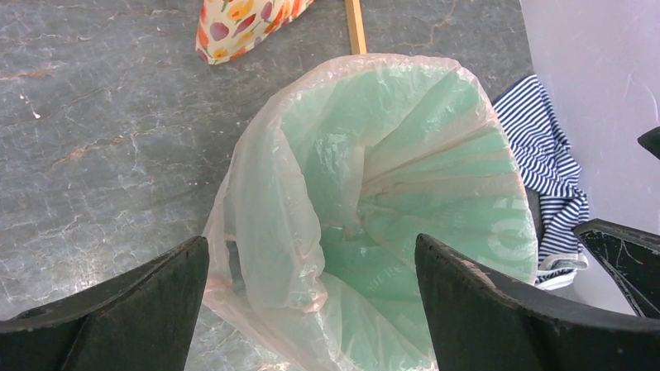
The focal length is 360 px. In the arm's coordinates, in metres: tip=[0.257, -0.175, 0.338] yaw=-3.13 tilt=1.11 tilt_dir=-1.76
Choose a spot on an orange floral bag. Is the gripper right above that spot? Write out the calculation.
Orange floral bag: pixel (237, 21)
Spot straight below the gripper: (260, 251)
Gap right in the image ≈ -0.002 m
Gap up in the image ≈ 0.241 m
Image right, in the arm's axes = (cos(yaw), sin(yaw)) = (cos(-3.13), sin(-3.13)) = (-1.000, -0.012)
Image up, in the arm's axes = (-sin(yaw), cos(yaw)) = (0.012, -1.000)
Move = gap right · image right + gap up · image up = -0.002 · (-1.000, -0.012) + 0.241 · (0.012, -1.000) = (0.005, -0.241) m
New position = tip + move = (0.257, -0.175) + (0.005, -0.241) = (0.262, -0.416) m
Distance to move = √(0.005² + (-0.241)²) = 0.241 m
Lined up (within 0.02 m)? 0.241 ≥ 0.02, so no
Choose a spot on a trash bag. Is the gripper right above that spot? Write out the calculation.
Trash bag: pixel (374, 163)
Spot straight below the gripper: (260, 251)
Gap right in the image ≈ 0.157 m
Gap up in the image ≈ 0.106 m
Image right, in the arm's axes = (cos(yaw), sin(yaw)) = (cos(-3.13), sin(-3.13)) = (-1.000, -0.012)
Image up, in the arm's axes = (-sin(yaw), cos(yaw)) = (0.012, -1.000)
Move = gap right · image right + gap up · image up = 0.157 · (-1.000, -0.012) + 0.106 · (0.012, -1.000) = (-0.156, -0.108) m
New position = tip + move = (0.257, -0.175) + (-0.156, -0.108) = (0.101, -0.283) m
Distance to move = √((-0.156)² + (-0.108)²) = 0.190 m
Lined up (within 0.02 m)? 0.190 ≥ 0.02, so no
